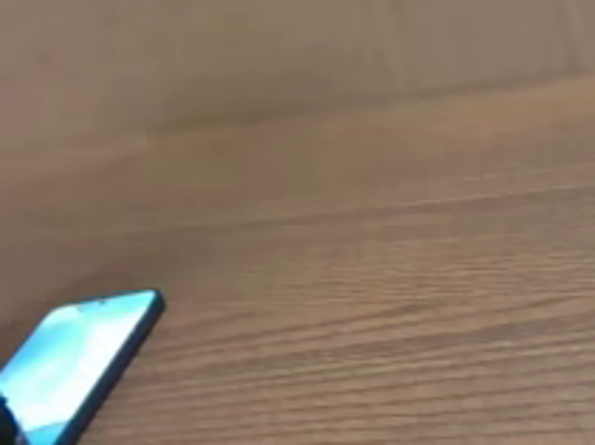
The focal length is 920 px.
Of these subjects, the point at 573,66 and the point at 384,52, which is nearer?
the point at 573,66

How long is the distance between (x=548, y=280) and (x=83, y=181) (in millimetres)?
467

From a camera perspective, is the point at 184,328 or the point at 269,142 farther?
the point at 269,142

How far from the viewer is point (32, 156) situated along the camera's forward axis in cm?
89.7

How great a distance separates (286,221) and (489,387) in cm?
23.7

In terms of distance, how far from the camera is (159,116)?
82.8cm

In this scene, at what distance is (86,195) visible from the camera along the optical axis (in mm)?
761

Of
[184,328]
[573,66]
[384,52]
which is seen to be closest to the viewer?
[184,328]

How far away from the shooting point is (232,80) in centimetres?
77.3

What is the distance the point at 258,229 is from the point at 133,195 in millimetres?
159

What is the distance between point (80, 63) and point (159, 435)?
1.524ft

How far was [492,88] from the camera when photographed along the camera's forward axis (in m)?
0.663

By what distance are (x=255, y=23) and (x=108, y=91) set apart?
17.0 cm

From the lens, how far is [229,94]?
2.571 feet

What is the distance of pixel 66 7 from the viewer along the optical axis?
0.808m

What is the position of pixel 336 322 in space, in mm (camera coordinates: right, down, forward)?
(22, 50, 477)

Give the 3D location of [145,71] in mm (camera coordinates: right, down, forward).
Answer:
(-125, -129, 810)

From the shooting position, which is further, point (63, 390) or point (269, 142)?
point (269, 142)

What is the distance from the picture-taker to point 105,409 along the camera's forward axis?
0.487 meters

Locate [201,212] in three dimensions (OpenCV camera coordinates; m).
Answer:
(-0.062, -0.008, 0.654)

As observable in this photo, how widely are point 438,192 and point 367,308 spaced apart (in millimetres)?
109

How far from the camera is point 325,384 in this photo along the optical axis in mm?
437

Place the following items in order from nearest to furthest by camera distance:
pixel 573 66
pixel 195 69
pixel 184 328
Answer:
1. pixel 184 328
2. pixel 573 66
3. pixel 195 69
